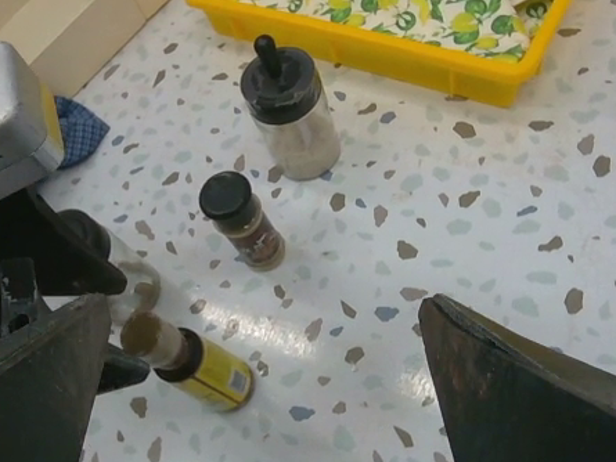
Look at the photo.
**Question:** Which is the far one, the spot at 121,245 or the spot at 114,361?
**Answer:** the spot at 121,245

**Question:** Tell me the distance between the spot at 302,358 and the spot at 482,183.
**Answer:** 8.3 inches

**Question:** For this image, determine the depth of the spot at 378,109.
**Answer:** 20.9 inches

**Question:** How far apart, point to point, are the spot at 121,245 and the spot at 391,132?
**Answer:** 10.4 inches

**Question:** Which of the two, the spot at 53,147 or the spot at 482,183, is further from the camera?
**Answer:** the spot at 482,183

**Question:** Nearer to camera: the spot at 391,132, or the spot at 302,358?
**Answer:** the spot at 302,358

